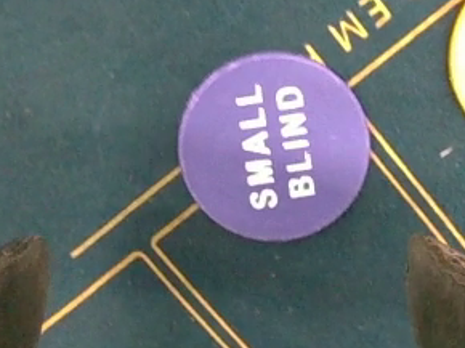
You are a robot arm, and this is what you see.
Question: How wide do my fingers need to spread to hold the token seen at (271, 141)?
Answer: It measures about 4.7 centimetres.

